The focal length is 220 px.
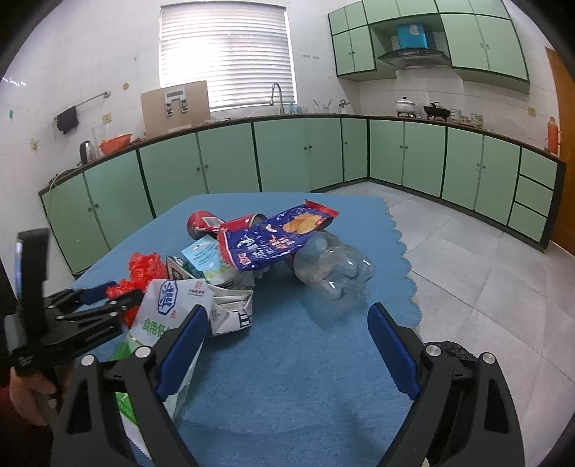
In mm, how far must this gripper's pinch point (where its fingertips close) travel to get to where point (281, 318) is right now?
85

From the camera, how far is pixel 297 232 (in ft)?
0.76

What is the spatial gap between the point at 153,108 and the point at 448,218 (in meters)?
2.46

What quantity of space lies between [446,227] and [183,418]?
5.667 ft

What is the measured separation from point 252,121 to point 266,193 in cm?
124.4

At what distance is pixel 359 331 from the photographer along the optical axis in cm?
18.1

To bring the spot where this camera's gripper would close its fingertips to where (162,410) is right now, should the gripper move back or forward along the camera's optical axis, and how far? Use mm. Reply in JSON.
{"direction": "back", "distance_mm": 86}

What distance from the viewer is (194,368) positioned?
158mm

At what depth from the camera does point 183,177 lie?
1.39m

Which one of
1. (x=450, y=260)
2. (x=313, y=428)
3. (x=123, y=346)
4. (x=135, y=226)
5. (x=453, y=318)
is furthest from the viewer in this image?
(x=135, y=226)

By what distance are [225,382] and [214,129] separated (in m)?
1.60

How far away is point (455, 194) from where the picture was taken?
151.9 cm

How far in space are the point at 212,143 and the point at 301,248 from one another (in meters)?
1.50

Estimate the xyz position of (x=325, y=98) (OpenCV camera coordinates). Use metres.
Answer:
(0.451, -1.767, 2.225)

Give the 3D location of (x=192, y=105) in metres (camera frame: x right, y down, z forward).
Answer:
(-0.745, -1.085, 1.353)

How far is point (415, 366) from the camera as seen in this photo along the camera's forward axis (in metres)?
0.06

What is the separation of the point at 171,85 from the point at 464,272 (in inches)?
101.37

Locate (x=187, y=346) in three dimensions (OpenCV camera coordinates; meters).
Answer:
(-0.044, 0.045, 0.083)

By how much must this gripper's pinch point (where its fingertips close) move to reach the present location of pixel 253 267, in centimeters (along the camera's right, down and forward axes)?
(-3.1, -1.7, 6.1)

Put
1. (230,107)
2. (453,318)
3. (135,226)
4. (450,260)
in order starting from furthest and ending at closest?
(230,107)
(135,226)
(450,260)
(453,318)

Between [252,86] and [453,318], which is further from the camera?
[252,86]

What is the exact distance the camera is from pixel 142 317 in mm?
180

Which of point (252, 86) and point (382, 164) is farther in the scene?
point (382, 164)

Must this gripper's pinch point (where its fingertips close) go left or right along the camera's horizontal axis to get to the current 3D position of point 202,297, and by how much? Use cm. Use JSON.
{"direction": "left", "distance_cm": 7.1}

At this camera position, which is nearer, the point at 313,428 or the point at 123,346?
the point at 313,428

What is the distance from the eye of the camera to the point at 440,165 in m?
1.54

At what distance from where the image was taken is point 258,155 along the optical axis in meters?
1.62
